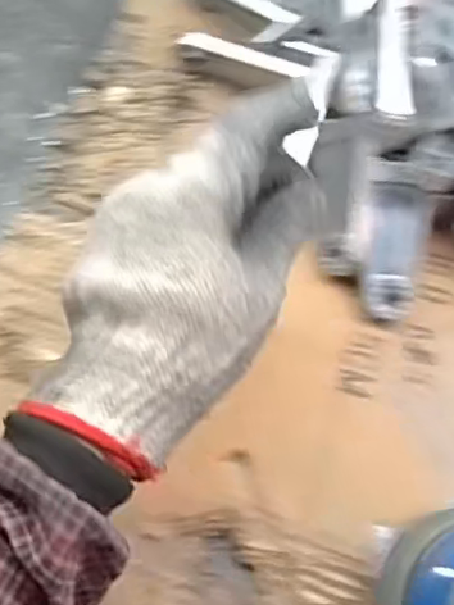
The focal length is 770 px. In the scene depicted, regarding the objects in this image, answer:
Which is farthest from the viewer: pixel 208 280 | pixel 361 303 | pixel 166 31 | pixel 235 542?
pixel 166 31

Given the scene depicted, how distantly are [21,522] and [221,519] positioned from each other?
157 mm

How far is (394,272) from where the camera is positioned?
18.42 inches

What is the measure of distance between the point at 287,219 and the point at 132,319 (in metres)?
0.087

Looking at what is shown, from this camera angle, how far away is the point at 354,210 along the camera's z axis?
0.456m

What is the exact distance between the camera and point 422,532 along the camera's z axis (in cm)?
41.0

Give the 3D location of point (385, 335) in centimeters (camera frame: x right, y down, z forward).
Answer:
(9.0, 1.8, 46.8)

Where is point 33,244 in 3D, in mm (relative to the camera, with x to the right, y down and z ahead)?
(-118, -36, 456)

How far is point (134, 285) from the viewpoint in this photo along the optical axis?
293mm

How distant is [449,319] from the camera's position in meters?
0.478

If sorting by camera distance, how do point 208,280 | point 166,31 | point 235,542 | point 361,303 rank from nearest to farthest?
point 208,280 < point 235,542 < point 361,303 < point 166,31

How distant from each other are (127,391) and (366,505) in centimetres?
18.5

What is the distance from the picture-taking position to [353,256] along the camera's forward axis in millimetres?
463

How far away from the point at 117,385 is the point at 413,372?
0.222 meters

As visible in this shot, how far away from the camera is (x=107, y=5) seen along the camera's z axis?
54.2 cm

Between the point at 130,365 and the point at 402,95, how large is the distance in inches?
9.09

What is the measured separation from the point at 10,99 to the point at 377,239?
0.259m

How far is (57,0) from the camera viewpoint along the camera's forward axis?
542 millimetres

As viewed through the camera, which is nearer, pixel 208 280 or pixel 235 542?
pixel 208 280

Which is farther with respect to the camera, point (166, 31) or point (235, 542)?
point (166, 31)

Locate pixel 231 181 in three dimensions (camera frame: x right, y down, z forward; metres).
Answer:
(0.001, -0.048, 0.303)

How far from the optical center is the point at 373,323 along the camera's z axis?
0.470m

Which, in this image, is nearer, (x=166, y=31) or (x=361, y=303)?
(x=361, y=303)
